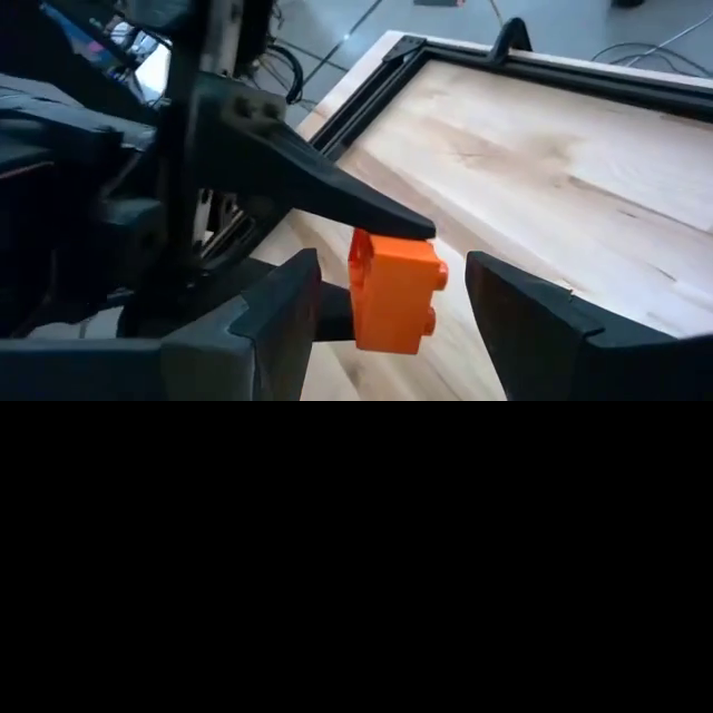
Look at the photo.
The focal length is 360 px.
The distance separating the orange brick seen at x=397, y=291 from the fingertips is 9 millimetres.
